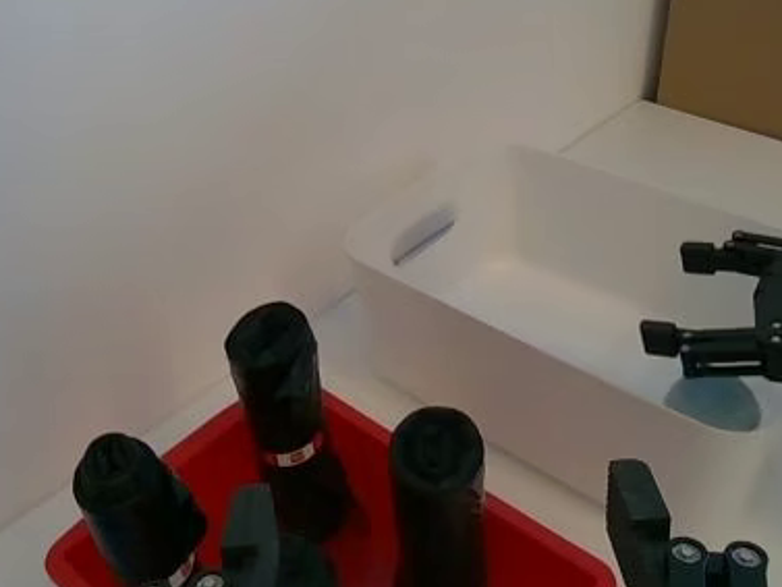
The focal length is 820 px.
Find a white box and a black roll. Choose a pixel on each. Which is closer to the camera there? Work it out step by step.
White box: at (513, 274), depth ≈ 69.6 cm
Black roll: at (438, 440), depth ≈ 35.0 cm
Depths: 35.0 < 69.6
Answer: black roll
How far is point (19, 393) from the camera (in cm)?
48.9
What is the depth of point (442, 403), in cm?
56.4
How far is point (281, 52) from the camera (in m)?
0.547
